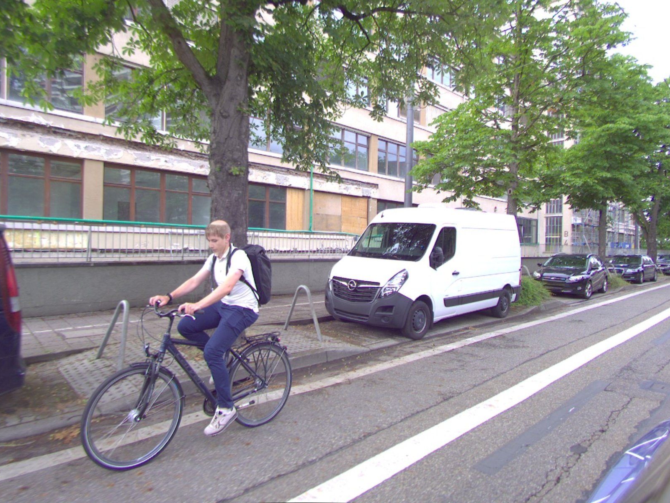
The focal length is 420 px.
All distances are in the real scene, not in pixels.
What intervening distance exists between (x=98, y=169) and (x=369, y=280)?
45.6ft

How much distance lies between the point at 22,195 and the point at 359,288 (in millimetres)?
19746

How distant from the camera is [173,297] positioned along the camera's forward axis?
326 centimetres

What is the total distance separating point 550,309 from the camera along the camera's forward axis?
1190cm

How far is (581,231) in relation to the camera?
48674 millimetres

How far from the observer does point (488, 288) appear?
371 inches

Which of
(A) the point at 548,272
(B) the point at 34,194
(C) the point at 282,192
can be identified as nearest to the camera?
(A) the point at 548,272

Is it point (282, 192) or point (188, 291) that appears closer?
point (188, 291)

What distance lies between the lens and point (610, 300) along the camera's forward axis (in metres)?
13.9

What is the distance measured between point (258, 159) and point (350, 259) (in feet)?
48.4

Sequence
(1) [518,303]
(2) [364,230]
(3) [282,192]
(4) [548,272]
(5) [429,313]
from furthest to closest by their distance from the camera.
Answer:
(3) [282,192]
(4) [548,272]
(1) [518,303]
(2) [364,230]
(5) [429,313]

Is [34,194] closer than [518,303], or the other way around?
[518,303]

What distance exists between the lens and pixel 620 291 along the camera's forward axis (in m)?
17.1

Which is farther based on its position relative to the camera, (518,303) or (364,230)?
(518,303)

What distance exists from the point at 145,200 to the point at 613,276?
24.1m

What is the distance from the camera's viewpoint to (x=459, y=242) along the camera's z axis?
8.55 m

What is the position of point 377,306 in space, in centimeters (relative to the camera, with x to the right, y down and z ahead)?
(73, 92, 731)

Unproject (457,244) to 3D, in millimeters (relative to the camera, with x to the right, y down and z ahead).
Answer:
(2404, -129, 8413)

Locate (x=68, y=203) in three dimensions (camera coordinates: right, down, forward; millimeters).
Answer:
(-13632, -2378, 20352)

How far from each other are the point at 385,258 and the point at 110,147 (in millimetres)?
14080

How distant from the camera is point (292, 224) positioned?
23.7 metres

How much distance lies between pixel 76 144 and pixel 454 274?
1512 centimetres

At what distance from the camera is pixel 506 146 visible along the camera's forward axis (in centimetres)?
1192
